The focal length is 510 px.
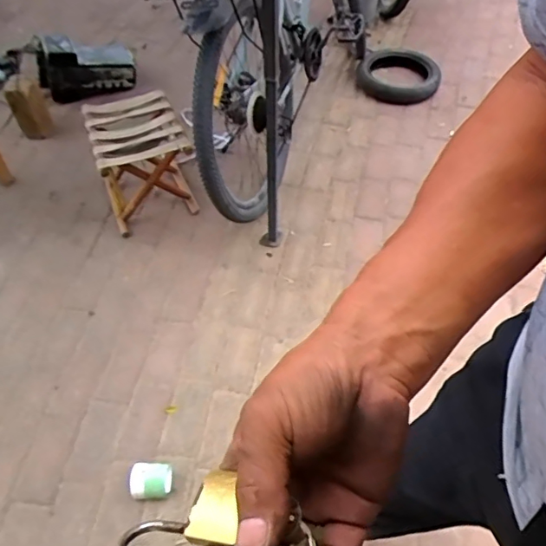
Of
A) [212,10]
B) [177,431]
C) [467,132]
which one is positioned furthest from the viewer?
[177,431]

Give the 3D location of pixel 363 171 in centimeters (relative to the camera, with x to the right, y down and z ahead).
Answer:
(32.7, -36.7, 184.3)

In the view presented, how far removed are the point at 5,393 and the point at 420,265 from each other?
51.01 inches

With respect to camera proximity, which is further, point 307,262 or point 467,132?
point 307,262

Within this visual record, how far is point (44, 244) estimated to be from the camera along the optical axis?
161.4cm

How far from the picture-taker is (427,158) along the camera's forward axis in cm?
183.2

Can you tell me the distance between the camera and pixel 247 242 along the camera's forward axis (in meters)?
1.597

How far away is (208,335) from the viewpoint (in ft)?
4.624

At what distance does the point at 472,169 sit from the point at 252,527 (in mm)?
234

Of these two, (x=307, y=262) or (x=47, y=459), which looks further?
(x=307, y=262)

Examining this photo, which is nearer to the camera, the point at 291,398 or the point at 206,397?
the point at 291,398

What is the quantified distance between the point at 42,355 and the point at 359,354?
128.9cm

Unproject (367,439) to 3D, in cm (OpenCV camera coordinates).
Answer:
(4.9, 8.7, 26.5)

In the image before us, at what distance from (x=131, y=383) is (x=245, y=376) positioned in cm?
29.8

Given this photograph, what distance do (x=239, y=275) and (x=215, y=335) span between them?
21.0cm

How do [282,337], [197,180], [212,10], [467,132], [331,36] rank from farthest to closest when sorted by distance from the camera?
[331,36], [197,180], [282,337], [212,10], [467,132]

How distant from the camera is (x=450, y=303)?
28.5 cm

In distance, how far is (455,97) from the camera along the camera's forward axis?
80.19 inches

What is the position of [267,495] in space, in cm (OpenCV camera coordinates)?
(-0.3, 10.1, 23.2)

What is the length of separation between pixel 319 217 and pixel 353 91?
68.7 centimetres

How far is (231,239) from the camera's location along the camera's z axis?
158.7 centimetres

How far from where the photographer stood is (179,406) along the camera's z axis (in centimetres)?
127.8

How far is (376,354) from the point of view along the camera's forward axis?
0.895 feet
